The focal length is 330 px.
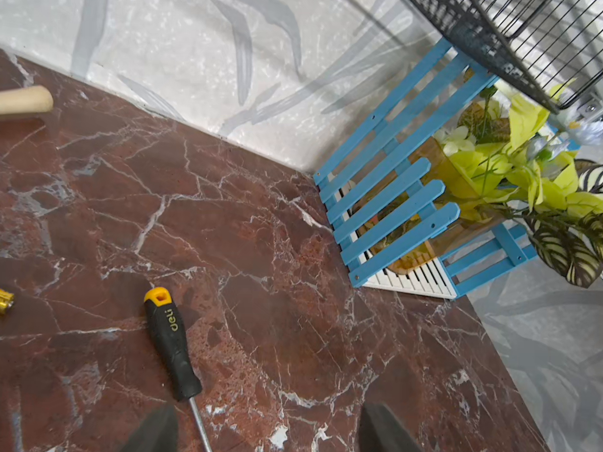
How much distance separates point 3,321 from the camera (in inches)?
7.91

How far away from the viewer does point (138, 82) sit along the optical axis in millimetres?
424

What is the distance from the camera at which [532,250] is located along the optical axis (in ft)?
1.954

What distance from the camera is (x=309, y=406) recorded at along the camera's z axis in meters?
0.326

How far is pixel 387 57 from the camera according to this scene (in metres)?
0.514

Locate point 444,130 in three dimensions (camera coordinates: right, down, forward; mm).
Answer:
(188, -120, 469)

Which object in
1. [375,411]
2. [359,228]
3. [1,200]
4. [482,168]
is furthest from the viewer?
[359,228]

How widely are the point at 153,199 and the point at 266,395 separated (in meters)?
0.219

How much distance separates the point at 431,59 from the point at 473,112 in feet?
0.324

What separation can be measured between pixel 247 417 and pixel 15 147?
30.4cm

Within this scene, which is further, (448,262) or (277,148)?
(448,262)

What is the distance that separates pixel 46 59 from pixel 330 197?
422 mm

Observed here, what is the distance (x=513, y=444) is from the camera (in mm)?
530

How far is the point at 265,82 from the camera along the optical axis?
48.3cm

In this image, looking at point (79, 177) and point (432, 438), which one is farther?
point (432, 438)

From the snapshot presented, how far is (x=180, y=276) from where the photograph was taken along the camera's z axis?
309 mm

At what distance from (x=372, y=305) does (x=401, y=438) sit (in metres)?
0.429

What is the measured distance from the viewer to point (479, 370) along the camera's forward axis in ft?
1.955

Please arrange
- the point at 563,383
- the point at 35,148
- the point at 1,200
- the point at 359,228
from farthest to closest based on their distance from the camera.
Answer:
1. the point at 563,383
2. the point at 359,228
3. the point at 35,148
4. the point at 1,200

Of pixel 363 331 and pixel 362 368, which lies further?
pixel 363 331

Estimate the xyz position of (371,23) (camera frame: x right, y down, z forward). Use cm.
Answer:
(9.2, -25.7, 46.7)

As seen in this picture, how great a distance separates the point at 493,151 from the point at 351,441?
356 mm

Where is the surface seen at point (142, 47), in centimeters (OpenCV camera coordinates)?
(-19.9, -20.7, 39.7)
